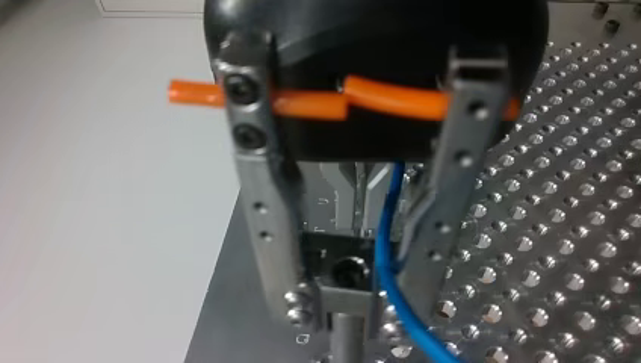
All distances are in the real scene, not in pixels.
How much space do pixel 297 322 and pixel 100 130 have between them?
0.882 feet

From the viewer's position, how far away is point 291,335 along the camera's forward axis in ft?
0.672

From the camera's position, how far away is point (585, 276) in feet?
0.718

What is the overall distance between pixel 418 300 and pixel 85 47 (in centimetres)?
39.2

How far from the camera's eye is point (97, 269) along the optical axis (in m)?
0.233

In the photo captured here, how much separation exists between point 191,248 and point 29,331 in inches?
3.16

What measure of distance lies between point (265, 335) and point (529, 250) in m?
0.135

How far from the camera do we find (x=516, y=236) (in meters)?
0.235

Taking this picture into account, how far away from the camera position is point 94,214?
25.8cm

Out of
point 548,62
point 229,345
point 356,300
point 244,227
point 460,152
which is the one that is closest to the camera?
point 460,152

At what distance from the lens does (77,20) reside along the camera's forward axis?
40.9 centimetres

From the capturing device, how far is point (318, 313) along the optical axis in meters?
0.088

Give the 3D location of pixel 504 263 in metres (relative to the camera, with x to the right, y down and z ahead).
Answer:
(0.087, 0.033, 0.225)

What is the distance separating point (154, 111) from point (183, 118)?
2.3cm

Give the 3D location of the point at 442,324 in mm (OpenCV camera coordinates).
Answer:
(52, 57, 205)

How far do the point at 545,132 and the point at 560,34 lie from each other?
0.123 meters

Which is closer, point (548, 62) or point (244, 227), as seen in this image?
point (244, 227)

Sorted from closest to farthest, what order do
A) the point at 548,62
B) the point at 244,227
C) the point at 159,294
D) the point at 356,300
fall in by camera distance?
the point at 356,300
the point at 159,294
the point at 244,227
the point at 548,62

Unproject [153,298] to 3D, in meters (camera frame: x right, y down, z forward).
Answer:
(-0.083, 0.049, 0.221)

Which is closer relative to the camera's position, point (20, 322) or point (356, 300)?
point (356, 300)

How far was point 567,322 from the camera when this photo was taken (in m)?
0.204

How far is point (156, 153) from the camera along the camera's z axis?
0.291 metres
